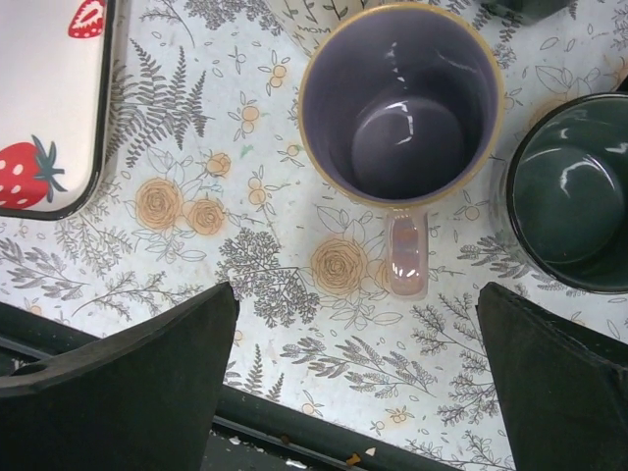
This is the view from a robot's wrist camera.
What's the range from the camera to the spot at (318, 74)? 7.4 inches
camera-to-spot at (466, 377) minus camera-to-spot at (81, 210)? -3.1 inches
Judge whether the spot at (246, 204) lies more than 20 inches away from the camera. no
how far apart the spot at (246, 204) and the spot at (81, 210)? 5.4 inches
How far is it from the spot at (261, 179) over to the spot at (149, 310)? 5.2 inches
